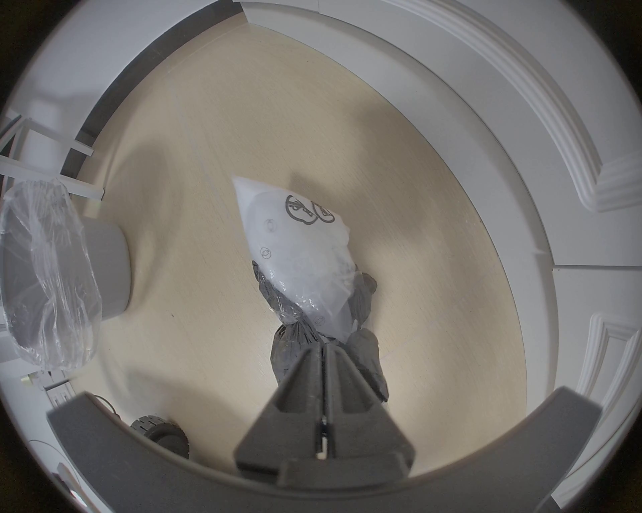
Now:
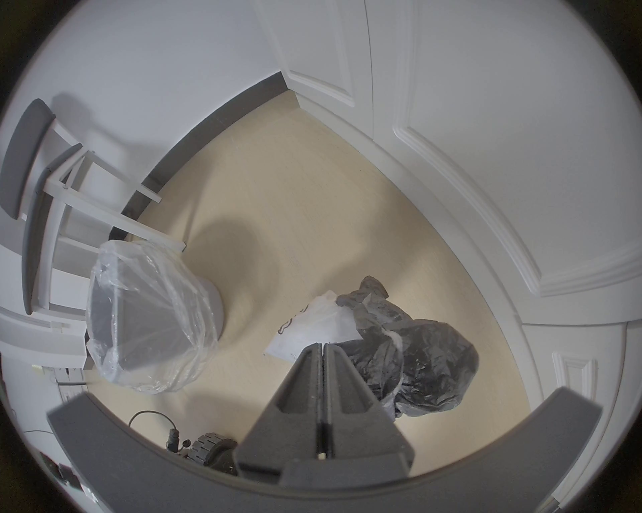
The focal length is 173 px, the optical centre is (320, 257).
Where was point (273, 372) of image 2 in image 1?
[185, 340]
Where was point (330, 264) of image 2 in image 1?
[249, 171]
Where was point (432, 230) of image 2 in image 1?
[408, 125]
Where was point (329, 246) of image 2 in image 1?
[249, 148]
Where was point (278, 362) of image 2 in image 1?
[187, 325]
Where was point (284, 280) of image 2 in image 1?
[189, 205]
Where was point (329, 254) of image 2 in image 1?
[249, 158]
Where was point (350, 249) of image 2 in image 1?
[281, 147]
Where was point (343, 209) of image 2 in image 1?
[276, 101]
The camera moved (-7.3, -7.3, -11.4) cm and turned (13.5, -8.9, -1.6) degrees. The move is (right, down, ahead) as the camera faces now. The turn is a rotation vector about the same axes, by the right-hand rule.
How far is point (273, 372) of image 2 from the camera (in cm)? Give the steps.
Match in image 1: (185, 340)
Lens distortion: too large to triangulate
Depth ≈ 30.2 cm
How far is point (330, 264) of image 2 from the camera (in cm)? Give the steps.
Match in image 1: (249, 171)
Lens distortion: too large to triangulate
Depth ≈ 33.6 cm
